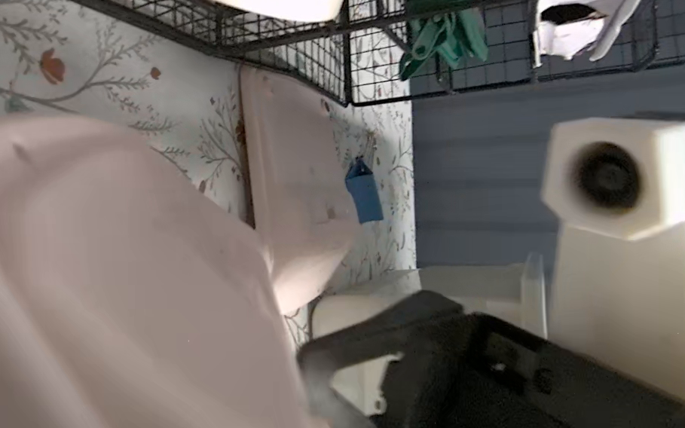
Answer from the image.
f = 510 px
[request] How far is the spot at pixel (529, 96) from me, looking through this camera? Use a full sentence.
[reply] The z-distance from the camera to the spot at pixel (529, 96) is 763 mm.
[request] Tell me which of the spot at pixel (497, 162) and the spot at pixel (613, 189) sits nearer to the lens. Use a full sentence.
[reply] The spot at pixel (497, 162) and the spot at pixel (613, 189) differ in depth, and the closer of them is the spot at pixel (613, 189).
[request] Which has the lower depth value, the spot at pixel (644, 255) or the spot at pixel (172, 111)? Use a full sentence.
[reply] Of the spot at pixel (644, 255) and the spot at pixel (172, 111), the one in front from the camera's view is the spot at pixel (644, 255).
[request] Say the depth of the spot at pixel (324, 169). Use a full sentence.
[reply] The distance between the lens and the spot at pixel (324, 169) is 355 mm.
[request] From this vantage point, how far off is the spot at pixel (493, 236)? Use a full sentence.
[reply] The range from the camera to the spot at pixel (493, 236) is 780 mm.
[request] Tell me how far it is between the spot at pixel (497, 162) and the spot at pixel (324, 169). Use a full sentence.
[reply] Taking depth into account, the spot at pixel (497, 162) and the spot at pixel (324, 169) are 476 mm apart.
